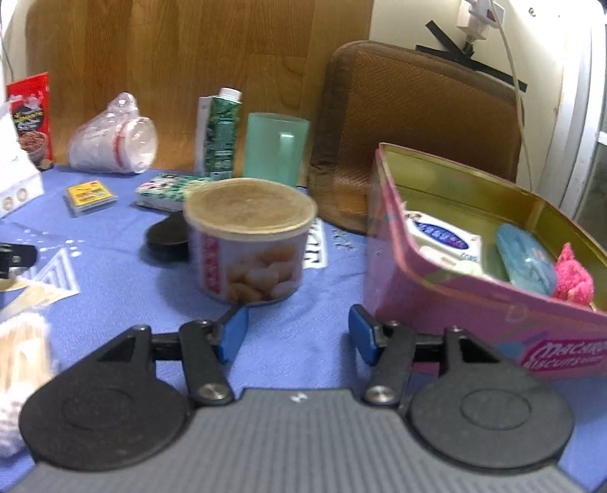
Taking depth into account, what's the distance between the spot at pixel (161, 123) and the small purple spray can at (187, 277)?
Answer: I can't find the small purple spray can in this picture.
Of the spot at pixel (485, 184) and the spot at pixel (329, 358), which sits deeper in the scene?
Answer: The spot at pixel (485, 184)
